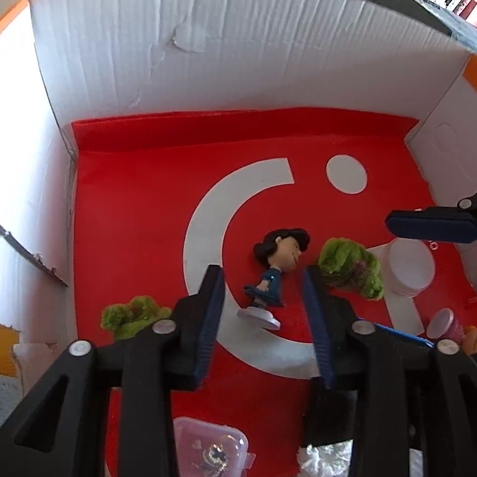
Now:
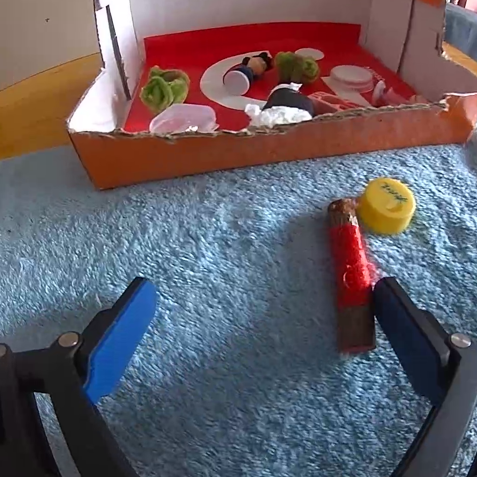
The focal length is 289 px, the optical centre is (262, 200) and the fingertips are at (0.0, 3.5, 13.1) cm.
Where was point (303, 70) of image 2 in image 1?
[364, 289]
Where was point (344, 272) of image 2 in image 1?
out of view
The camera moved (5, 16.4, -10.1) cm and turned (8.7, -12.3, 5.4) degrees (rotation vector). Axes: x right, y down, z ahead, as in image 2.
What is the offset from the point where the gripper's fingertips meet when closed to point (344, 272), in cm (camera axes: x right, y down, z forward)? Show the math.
Same point in image 1: out of view, so can't triangulate
Depth by eye ≈ 11.4 cm
Right of the camera ≈ 3.4 cm
Down from the camera ≈ 3.0 cm
Offset = (right, down, depth) − fingertips = (3.4, 3.0, 11.4) − (0.0, 3.5, 13.1) = (3.4, -0.5, -1.7) cm
Would the fingertips close on that exact spot? maybe
